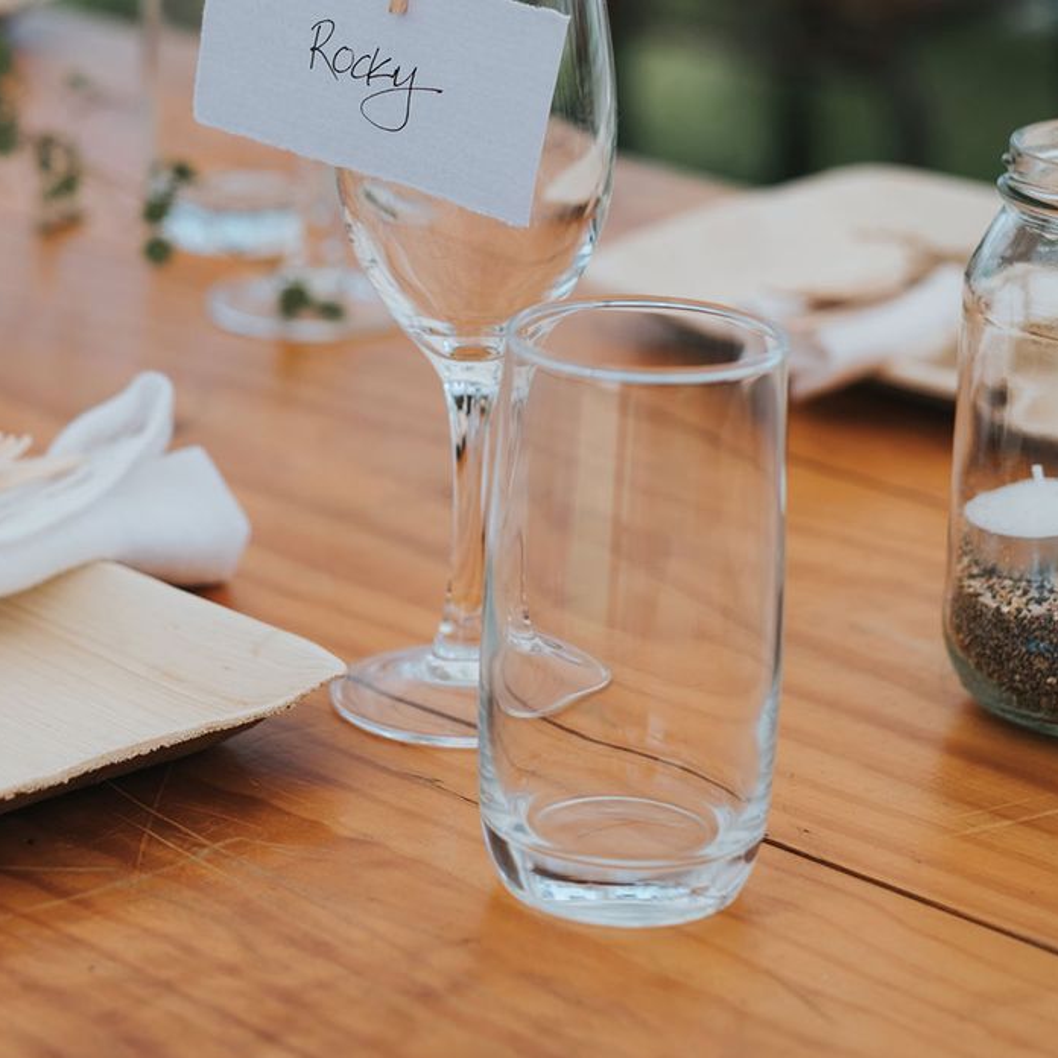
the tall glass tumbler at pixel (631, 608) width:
6.3 centimetres
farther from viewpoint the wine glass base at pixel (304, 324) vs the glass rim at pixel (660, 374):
the wine glass base
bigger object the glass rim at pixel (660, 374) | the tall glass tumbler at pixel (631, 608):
the tall glass tumbler
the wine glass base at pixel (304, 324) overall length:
6.6 centimetres
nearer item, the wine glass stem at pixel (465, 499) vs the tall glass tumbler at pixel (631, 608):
the tall glass tumbler
